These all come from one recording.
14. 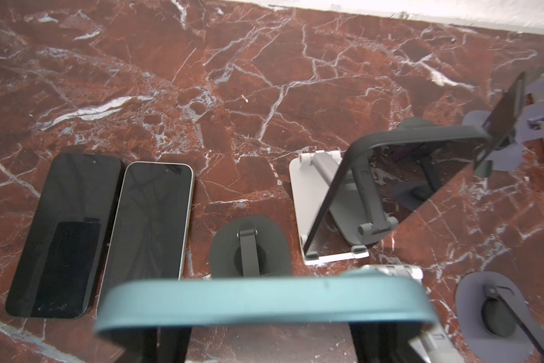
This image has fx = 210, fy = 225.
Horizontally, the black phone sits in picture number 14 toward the left.
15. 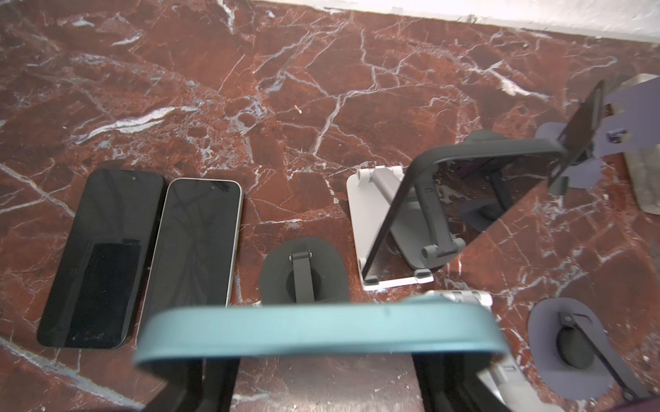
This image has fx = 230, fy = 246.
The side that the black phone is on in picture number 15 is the left.
